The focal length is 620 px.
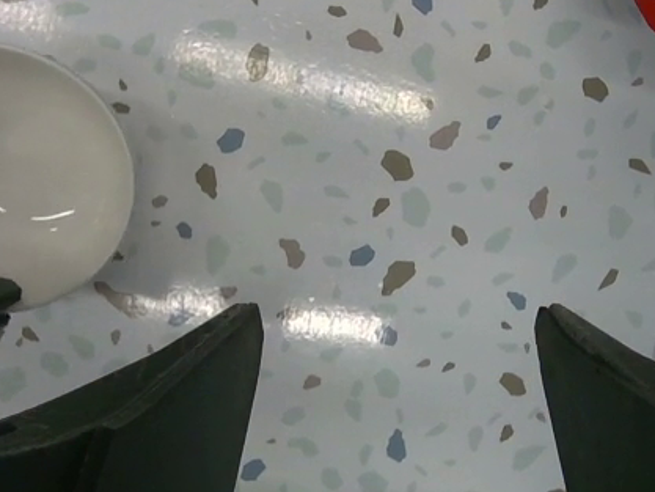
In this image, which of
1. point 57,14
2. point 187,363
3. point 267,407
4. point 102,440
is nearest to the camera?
point 102,440

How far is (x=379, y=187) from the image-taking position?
367 millimetres

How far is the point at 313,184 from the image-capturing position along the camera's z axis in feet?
1.190

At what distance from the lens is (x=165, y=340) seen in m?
0.366

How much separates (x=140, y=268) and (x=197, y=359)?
264 mm

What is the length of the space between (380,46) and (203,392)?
289mm

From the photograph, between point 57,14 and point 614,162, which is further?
point 614,162

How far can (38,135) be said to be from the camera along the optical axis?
326 mm

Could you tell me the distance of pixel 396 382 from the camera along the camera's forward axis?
38.5 cm

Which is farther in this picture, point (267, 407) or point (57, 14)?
point (267, 407)

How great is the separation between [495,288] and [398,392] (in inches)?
3.52

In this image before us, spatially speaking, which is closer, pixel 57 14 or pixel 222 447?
pixel 222 447

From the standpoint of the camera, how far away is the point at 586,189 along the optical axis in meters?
0.380

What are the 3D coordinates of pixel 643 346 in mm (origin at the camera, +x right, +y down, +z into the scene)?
(215, 69, 399)

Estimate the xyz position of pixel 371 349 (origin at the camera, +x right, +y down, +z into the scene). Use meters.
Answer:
(0.028, 0.064, 0.380)

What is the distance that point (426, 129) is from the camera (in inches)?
14.36

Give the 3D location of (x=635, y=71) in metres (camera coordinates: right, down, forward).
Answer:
(0.196, -0.112, 0.372)

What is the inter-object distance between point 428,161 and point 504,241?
2.80 inches

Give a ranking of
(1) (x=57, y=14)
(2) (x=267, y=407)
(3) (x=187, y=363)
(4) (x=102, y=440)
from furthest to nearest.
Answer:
(2) (x=267, y=407) > (1) (x=57, y=14) > (3) (x=187, y=363) > (4) (x=102, y=440)

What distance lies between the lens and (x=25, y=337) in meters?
0.358

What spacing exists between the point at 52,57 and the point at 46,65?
0.059 m

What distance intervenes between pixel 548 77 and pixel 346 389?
22.9cm

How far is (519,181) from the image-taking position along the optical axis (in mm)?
375
